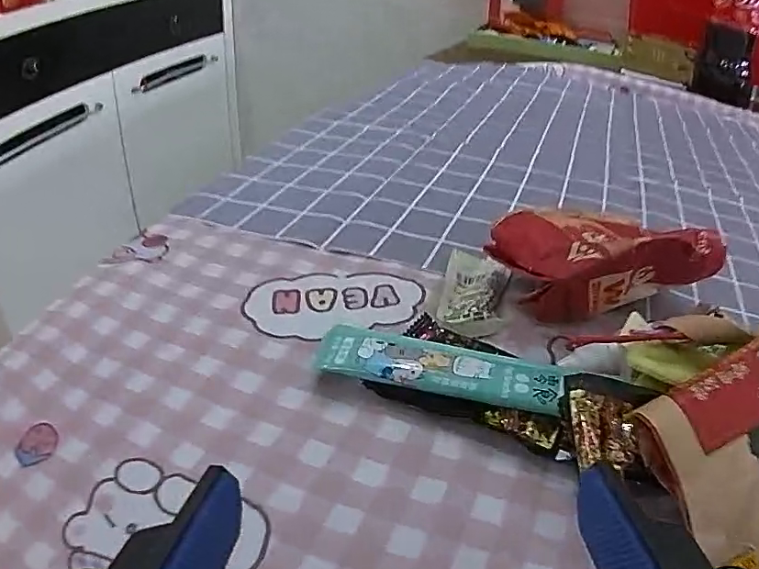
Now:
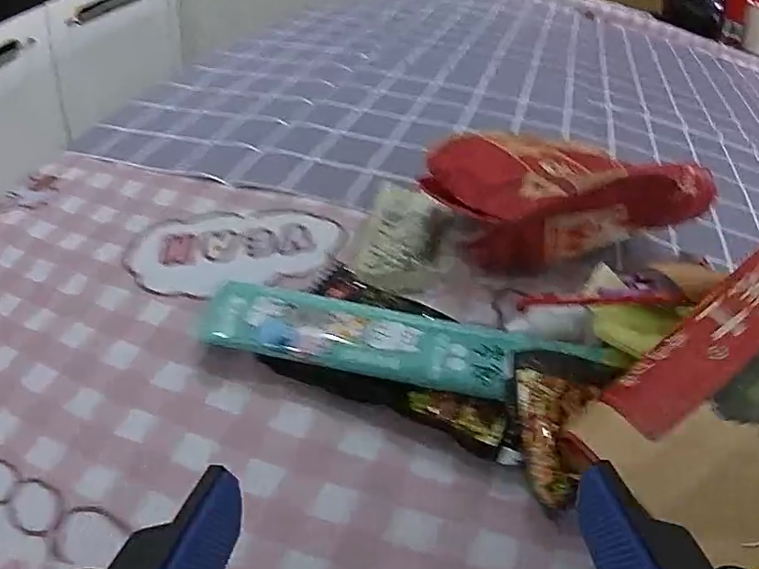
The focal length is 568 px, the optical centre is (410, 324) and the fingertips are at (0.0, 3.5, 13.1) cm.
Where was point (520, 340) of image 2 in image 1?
[569, 370]
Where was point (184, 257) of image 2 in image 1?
[291, 307]
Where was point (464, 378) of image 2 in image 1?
[527, 398]
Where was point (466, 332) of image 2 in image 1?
[527, 365]
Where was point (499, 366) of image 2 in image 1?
[554, 390]
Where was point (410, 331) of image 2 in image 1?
[484, 364]
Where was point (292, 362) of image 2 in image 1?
[393, 387]
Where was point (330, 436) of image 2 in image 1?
[423, 442]
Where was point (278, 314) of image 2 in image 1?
[382, 350]
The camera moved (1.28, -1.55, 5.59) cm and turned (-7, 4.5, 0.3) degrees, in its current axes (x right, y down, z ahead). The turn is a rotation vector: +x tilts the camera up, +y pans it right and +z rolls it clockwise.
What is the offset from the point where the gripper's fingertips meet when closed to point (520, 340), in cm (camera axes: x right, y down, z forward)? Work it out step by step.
Match in image 1: (569, 370)
Lens distortion: small
With the camera's turn undone = (569, 370) rotated by (7, -4.5, -0.3) degrees = (522, 300)
Parallax in y = 300 - 340 = -40 px
Pixels from centre = 300 - 324 = -24 px
Depth = (focal length * move down - pixels from centre * move ahead) / parallax = (568 * (-1.55) - (-24) * 5.59) / (-40) = (-880.4 - (-134.16)) / (-40) = -746.24 / (-40) = 18.7 cm
Right of the camera = (x - centre x) * depth / focal length = (520 - 410) * 18.7 / 568 = 3.6 cm
Down from the camera = (y - centre y) * depth / focal length = (340 - 324) * 18.7 / 568 = 0.5 cm
Offset = (right, down, depth) - fingertips = (3.6, 0.5, 18.7) - (0.0, 3.5, 13.1) = (3.6, -3.0, 5.6) cm
Between the fingers? no
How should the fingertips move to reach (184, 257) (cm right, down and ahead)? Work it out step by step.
Match in image 1: (291, 307)
Lens distortion: too large to triangulate
Estimated depth ≈ 23.2 cm
Right of the camera ≈ -9.9 cm
Down from the camera ≈ -2.9 cm
Offset = (right, down, depth) - fingertips = (-9.9, -2.9, 23.2) - (0.0, 3.5, 13.1) = (-9.9, -6.4, 10.1) cm
Between the fingers? no
